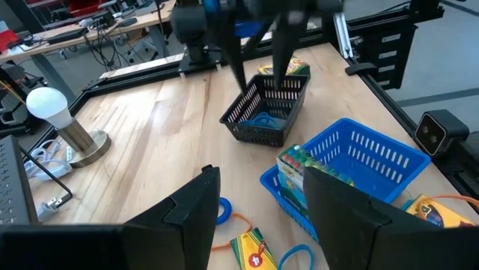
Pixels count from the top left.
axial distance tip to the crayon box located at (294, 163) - 116 mm
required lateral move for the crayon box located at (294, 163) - right
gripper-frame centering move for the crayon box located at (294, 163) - 41 mm to the right, 49 mm down
